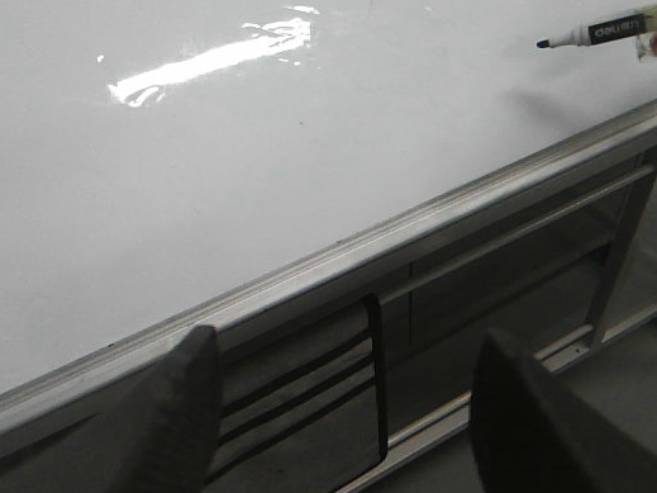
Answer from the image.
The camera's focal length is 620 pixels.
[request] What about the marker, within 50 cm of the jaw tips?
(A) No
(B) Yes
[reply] B
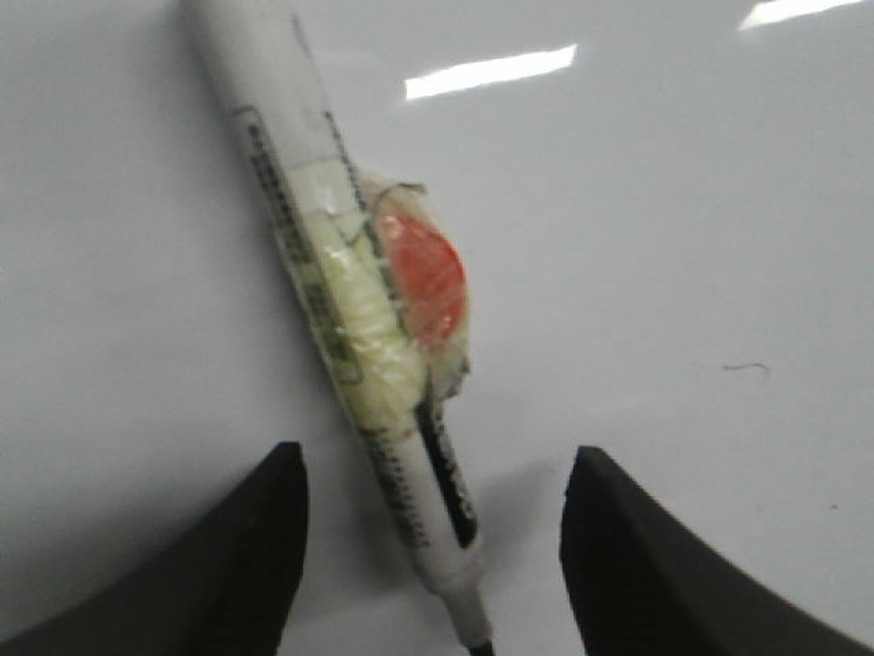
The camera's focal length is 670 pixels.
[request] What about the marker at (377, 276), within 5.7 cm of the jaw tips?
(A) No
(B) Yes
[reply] B
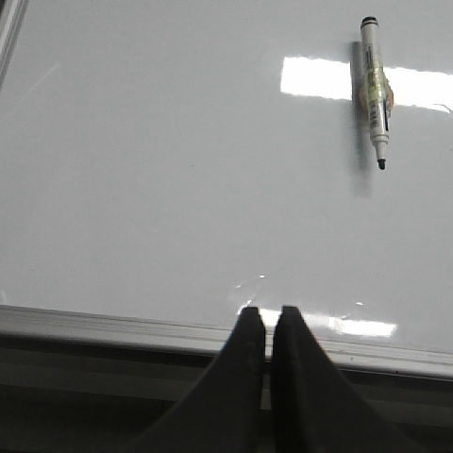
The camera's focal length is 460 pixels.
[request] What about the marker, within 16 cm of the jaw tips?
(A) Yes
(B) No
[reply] B
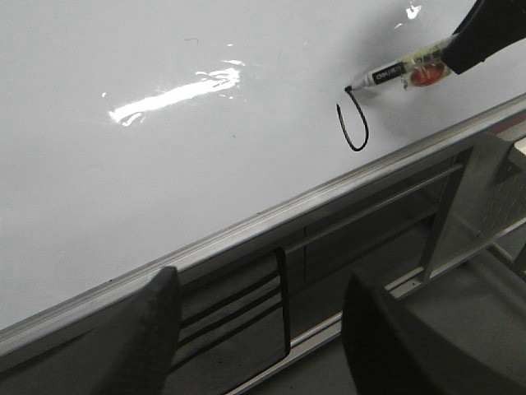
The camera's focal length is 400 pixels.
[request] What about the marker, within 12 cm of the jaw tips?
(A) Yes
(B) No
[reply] B
